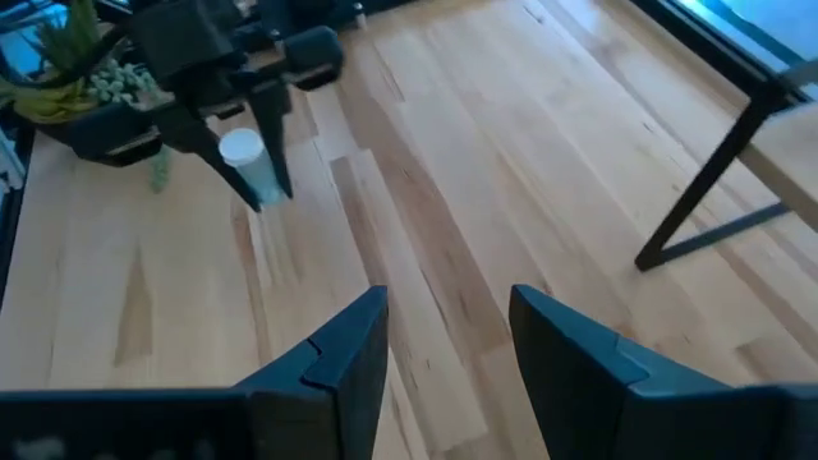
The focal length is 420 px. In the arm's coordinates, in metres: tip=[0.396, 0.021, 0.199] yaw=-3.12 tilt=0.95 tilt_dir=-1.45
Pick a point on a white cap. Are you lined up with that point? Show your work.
White cap: pixel (239, 145)
Spot straight below the gripper: (473, 423)
Gap right in the picture ~ -0.141 m
Gap up in the picture ~ 0.152 m
Picture right, in the arm's axes = (cos(yaw), sin(yaw)) = (cos(-3.12), sin(-3.12)) = (-1.000, -0.022)
Picture up, in the arm's axes = (-sin(yaw), cos(yaw)) = (0.022, -1.000)
Move = gap right * picture right + gap up * picture up = -0.141 * (-1.000, -0.022) + 0.152 * (0.022, -1.000) = (0.144, -0.149) m
Goal = tip + move = (0.396, 0.021) + (0.144, -0.149) = (0.540, -0.128) m
Length of the move = sqrt(0.144**2 + (-0.149)**2) = 0.207 m
Lined up (within 0.02 m)? 0.207 >= 0.02, so no
